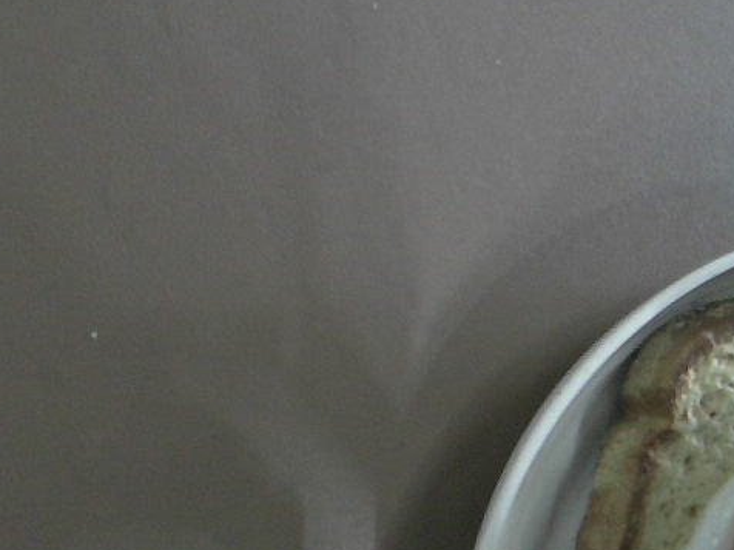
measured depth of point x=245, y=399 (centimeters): 16.6
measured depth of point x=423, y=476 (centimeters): 17.8
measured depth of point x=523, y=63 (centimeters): 17.6
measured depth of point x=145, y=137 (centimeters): 15.7
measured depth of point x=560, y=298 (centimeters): 18.3
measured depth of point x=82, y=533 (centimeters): 16.1
